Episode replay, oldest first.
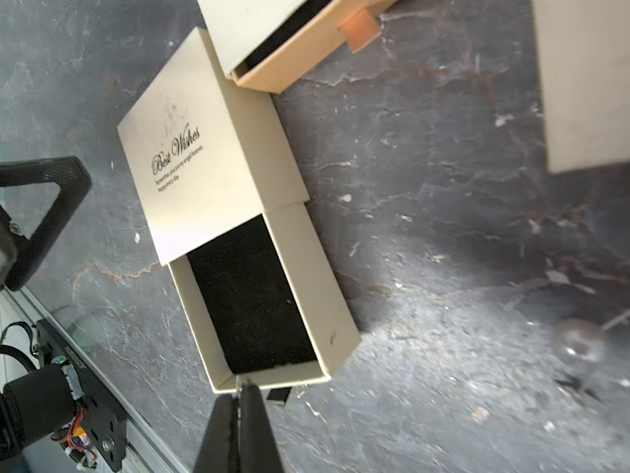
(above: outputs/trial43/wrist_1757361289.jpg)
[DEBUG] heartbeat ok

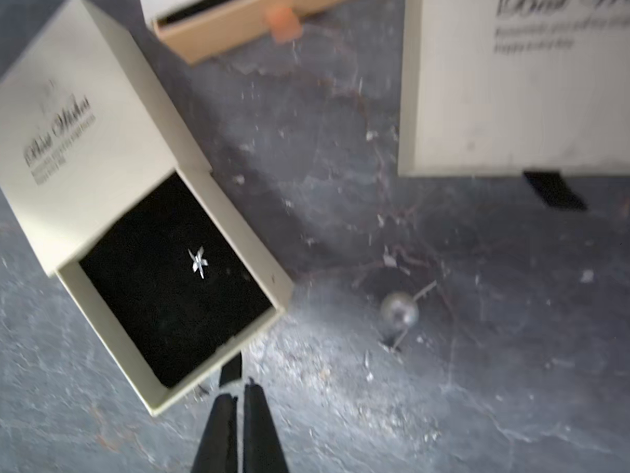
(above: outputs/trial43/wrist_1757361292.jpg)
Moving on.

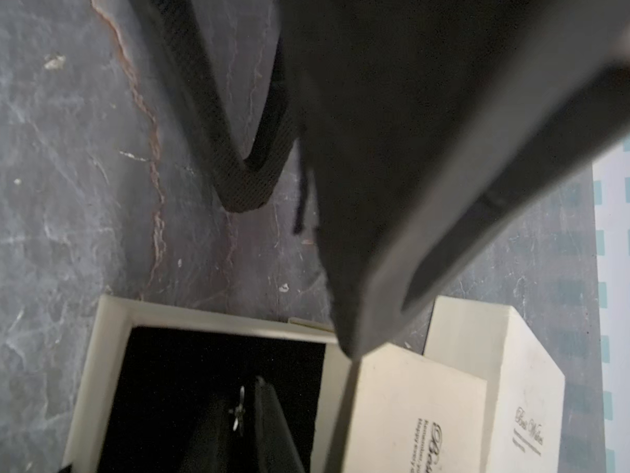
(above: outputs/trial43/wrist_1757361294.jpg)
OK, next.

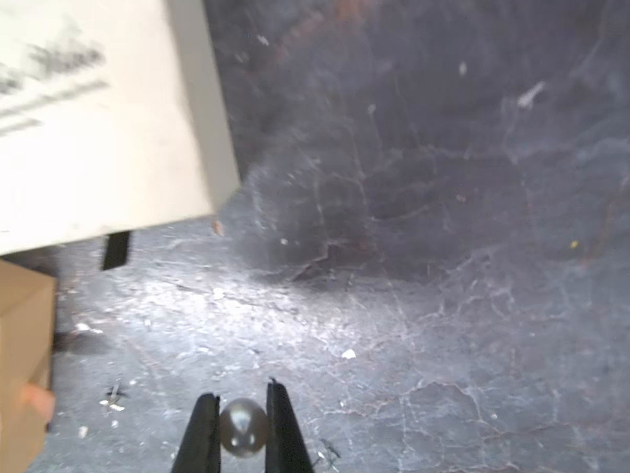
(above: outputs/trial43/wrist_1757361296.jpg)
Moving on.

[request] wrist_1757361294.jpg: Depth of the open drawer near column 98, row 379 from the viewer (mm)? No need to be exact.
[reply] Close to 79 mm.
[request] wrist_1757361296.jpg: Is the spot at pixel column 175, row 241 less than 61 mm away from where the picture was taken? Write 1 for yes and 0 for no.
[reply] 0
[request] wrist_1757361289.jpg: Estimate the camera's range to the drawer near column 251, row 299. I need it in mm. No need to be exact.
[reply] Close to 175 mm.
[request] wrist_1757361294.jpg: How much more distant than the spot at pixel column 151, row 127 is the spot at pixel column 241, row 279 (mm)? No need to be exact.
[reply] The gap is 23 mm.
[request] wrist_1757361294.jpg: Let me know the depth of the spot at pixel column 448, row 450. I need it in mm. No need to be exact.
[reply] 146 mm from the camera.
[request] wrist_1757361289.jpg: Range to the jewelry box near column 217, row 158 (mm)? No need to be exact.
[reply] 144 mm from the camera.
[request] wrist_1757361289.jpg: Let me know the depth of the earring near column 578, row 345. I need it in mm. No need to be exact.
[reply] Approximately 120 mm.
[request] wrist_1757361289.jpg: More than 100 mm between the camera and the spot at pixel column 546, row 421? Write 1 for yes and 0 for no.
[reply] 1
